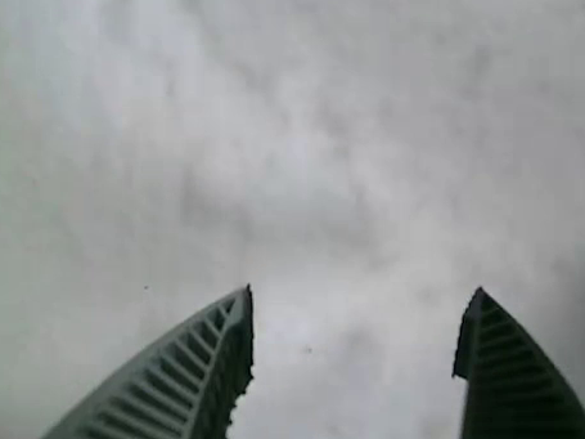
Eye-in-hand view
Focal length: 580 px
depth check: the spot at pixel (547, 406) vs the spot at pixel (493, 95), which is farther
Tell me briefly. The spot at pixel (493, 95), I'd say.
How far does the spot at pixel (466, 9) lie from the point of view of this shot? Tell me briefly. 0.144 m.
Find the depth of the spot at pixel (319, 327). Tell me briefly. I'd estimate 0.157 m.
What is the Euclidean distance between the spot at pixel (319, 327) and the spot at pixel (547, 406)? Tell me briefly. Around 0.072 m.
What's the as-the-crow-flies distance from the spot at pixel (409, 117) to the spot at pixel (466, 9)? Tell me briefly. It's about 0.030 m.
